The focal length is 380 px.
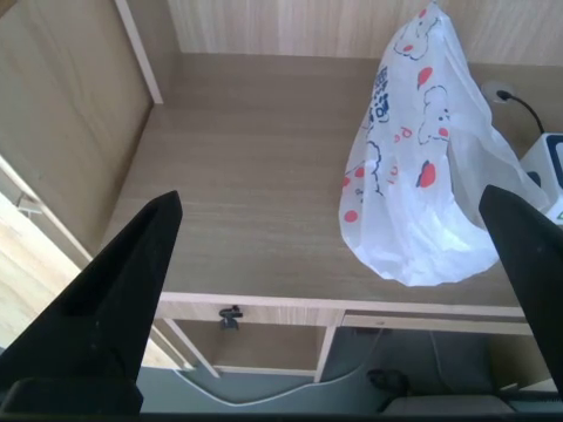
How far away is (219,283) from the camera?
0.45 m

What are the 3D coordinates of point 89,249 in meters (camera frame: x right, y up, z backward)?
(-0.241, -0.048, -0.494)

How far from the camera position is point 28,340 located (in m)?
0.07

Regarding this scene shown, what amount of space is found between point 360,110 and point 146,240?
1.836 feet

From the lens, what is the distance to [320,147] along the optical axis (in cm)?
56.9

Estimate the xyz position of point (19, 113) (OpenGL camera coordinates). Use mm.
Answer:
(-241, 90, -366)

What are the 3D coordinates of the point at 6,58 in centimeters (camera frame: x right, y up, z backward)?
(-23.9, 13.3, -34.6)

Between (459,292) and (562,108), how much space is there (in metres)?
0.40

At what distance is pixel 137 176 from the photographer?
53.7 centimetres

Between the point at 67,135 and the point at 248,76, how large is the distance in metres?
0.32

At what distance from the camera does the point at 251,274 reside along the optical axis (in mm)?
452

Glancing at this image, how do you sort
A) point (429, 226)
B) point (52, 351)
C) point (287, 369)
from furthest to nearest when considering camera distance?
point (287, 369) → point (429, 226) → point (52, 351)

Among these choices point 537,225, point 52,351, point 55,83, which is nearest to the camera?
point 52,351

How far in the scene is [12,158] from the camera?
1.187ft

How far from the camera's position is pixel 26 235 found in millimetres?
431

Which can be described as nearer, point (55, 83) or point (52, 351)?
point (52, 351)

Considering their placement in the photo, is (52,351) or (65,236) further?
(65,236)

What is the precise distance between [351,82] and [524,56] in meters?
0.30

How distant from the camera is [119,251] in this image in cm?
9.7

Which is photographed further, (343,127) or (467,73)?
(343,127)

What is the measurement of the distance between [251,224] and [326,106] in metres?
0.25

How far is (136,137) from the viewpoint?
586 mm

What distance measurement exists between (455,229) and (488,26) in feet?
1.45
